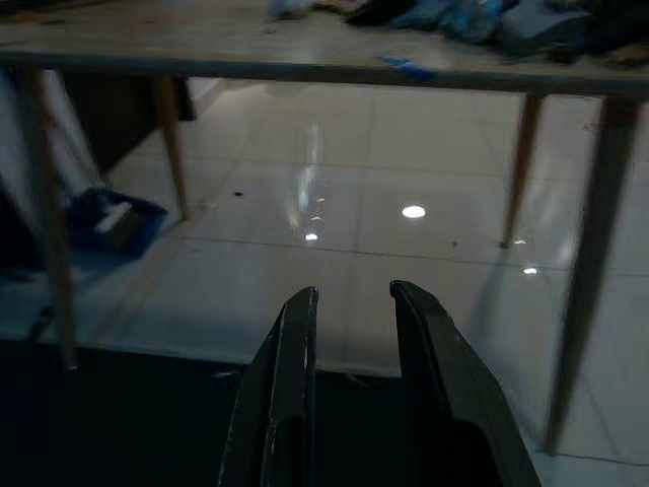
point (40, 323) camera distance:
109.5 cm
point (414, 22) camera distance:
54.4 cm
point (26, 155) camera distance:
71.3 cm
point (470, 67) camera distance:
41.4 cm
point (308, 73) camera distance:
43.4 cm
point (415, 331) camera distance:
8.7 cm
